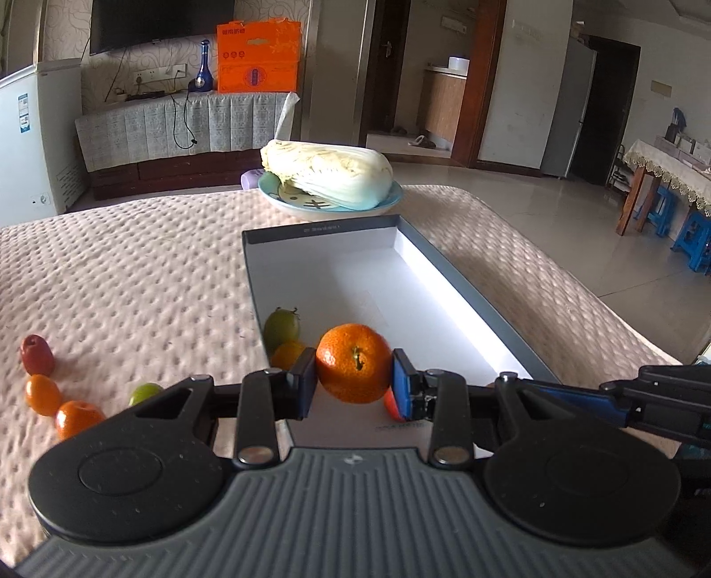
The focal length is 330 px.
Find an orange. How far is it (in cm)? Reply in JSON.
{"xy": [354, 360], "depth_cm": 13.3}
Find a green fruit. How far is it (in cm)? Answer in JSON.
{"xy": [282, 328], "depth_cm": 23.2}
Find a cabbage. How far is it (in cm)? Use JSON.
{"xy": [354, 177], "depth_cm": 40.5}
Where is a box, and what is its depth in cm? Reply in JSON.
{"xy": [257, 55], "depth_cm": 128.0}
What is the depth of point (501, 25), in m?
1.751
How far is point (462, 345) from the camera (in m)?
0.268
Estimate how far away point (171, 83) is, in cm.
151.9
